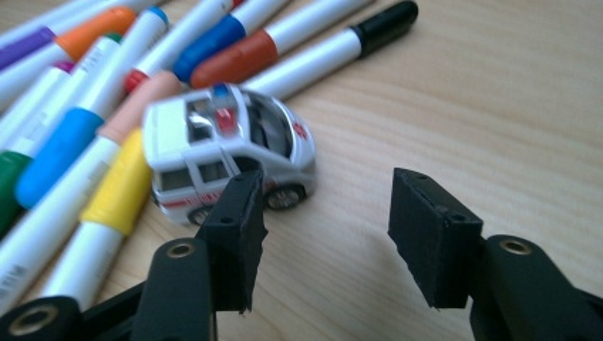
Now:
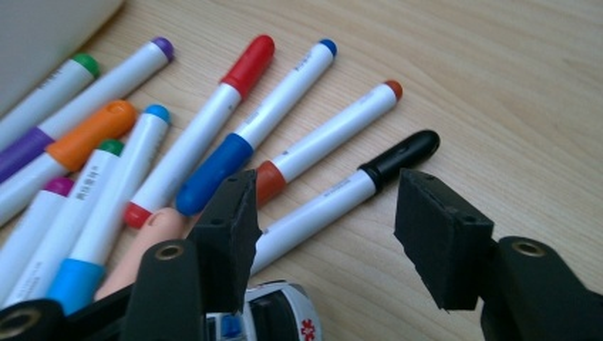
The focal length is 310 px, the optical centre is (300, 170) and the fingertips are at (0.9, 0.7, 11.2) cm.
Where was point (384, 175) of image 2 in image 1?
[369, 33]
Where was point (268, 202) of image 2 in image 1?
[257, 70]
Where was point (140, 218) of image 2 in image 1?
[140, 80]
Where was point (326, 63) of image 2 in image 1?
out of view
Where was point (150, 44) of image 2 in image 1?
out of view
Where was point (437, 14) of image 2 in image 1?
out of view
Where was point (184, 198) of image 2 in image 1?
[180, 65]
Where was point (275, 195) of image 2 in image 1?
[266, 63]
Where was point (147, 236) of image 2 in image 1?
[146, 92]
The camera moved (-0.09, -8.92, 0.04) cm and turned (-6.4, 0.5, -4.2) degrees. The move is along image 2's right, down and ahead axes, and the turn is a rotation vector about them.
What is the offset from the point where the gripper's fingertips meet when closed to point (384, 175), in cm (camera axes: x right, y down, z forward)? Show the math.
In image 1: (369, 33)
Lens distortion: small
With the camera's turn undone = (369, 33) rotated by (6.4, -0.5, 4.2) degrees = (382, -5)
Disparity in y = -5 - 175 = -180 px
Pixels from centre = -5 - 170 = -175 px
Depth = (focal length * move down - pixels from centre * move ahead) / disparity = (310 * (-8.92) - (-175) * 0.04) / (-180) = (-2765.2 - (-7)) / (-180) = -2758.2 / (-180) = 15.3 cm
Right of the camera = (x - centre x) * depth / focal length = (384 - 300) * 15.3 / 310 = 4.1 cm
Down from the camera = (y - centre y) * depth / focal length = (175 - 170) * 15.3 / 310 = 0.2 cm
From the fingertips = (right, down, depth) - fingertips = (4.1, 0.2, 15.3) - (0.9, 0.7, 11.2) = (3.2, -0.5, 4.1) cm
Is that point where the fingertips would close? no
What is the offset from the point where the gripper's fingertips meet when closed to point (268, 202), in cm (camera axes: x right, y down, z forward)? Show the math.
In image 1: (257, 70)
Lens distortion: small
With the camera's turn undone = (257, 70) rotated by (6.4, -0.5, 4.2) degrees = (261, 27)
Disparity in y = 27 - 202 = -175 px
Pixels from centre = 27 - 170 = -143 px
Depth = (focal length * move down - pixels from centre * move ahead) / disparity = (310 * (-8.92) - (-143) * 0.04) / (-175) = (-2765.2 - (-5.72)) / (-175) = -2759.48 / (-175) = 15.8 cm
Right of the camera = (x - centre x) * depth / focal length = (268 - 300) * 15.8 / 310 = -1.6 cm
Down from the camera = (y - centre y) * depth / focal length = (202 - 170) * 15.8 / 310 = 1.6 cm
From the fingertips = (right, down, depth) - fingertips = (-1.6, 1.6, 15.8) - (0.9, 0.7, 11.2) = (-2.5, 0.9, 4.6) cm
Is that point where the fingertips would close? no
